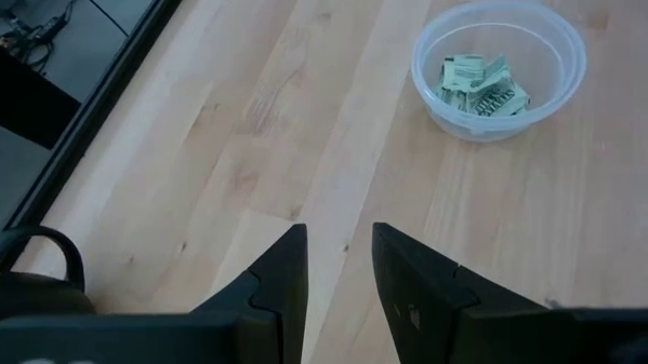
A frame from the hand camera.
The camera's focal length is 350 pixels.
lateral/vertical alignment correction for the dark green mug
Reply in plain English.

The offset is 0.200m to the left and 0.090m down.

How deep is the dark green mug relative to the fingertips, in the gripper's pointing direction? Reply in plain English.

Around 0.080m forward.

